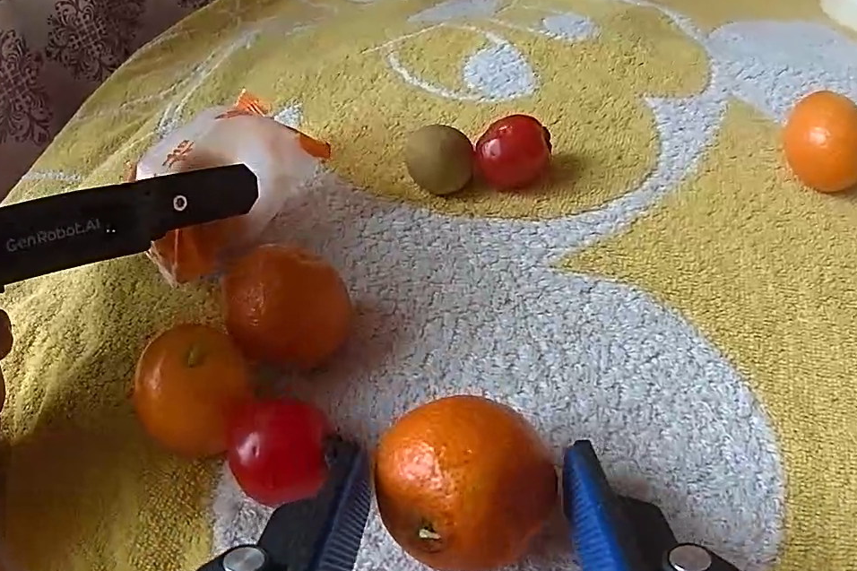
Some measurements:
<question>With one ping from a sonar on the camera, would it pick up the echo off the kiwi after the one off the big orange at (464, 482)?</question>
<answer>yes</answer>
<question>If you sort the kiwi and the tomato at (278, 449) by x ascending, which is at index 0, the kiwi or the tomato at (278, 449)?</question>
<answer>the tomato</answer>
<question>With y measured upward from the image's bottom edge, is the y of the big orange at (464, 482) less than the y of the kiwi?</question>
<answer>yes</answer>
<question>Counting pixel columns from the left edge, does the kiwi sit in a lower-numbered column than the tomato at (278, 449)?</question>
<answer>no</answer>
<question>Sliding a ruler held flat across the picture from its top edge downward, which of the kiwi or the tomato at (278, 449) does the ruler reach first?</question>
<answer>the kiwi</answer>
